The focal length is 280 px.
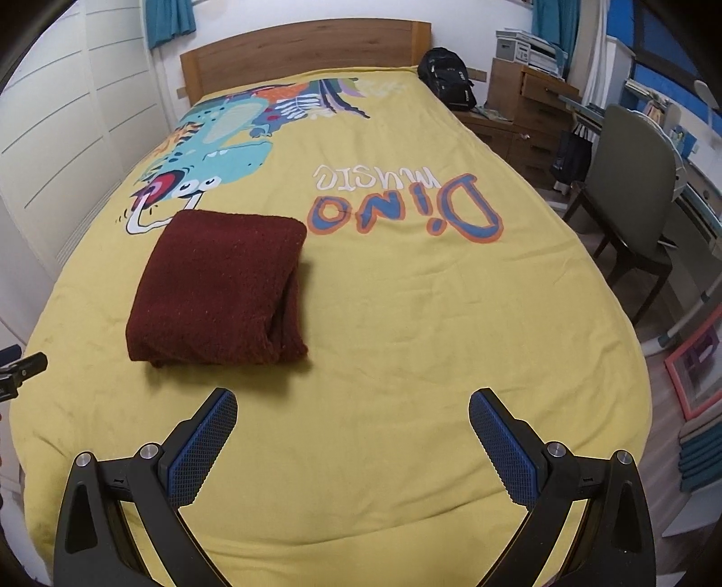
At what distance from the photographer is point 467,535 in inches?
7.48

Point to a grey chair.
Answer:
(632, 190)

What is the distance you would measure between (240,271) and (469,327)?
283 mm

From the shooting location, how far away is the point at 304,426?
27.4 cm

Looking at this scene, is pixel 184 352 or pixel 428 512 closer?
pixel 428 512

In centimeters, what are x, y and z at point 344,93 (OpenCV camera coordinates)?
(-5.8, -102.1, 103.0)

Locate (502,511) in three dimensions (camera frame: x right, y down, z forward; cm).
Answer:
(15.3, 21.1, 20.5)

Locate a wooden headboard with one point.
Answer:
(298,54)

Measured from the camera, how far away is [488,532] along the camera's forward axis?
189 millimetres

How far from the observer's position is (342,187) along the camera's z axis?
52.4cm

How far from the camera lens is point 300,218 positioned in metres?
0.463

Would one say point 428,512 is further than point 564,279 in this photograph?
No

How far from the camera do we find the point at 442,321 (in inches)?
13.38

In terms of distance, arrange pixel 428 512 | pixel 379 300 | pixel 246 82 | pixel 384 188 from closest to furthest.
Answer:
pixel 428 512
pixel 379 300
pixel 384 188
pixel 246 82

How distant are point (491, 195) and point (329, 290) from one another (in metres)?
0.419

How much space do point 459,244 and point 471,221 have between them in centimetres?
7.9

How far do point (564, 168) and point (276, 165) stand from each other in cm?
161.3

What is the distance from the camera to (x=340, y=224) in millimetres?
449

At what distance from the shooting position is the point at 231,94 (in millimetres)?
1125
